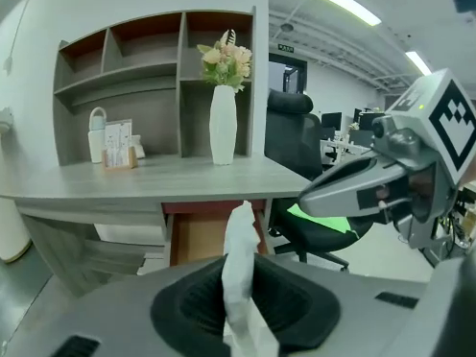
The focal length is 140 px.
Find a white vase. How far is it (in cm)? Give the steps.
Pixel: (224, 123)
Endpoints: (209, 125), (236, 125)
Span in pixels = 236 - 209 = 27 px
Physical span ~ 7.1 cm
Distance = focal length * physical span / span in pixels = 140 * 7.1 / 27 = 36.8 cm
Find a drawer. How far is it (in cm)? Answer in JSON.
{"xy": [204, 236], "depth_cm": 30.5}
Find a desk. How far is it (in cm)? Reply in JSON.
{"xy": [153, 188], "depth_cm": 22.4}
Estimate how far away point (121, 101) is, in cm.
47.9
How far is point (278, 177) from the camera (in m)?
0.302
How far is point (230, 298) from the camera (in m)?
0.091
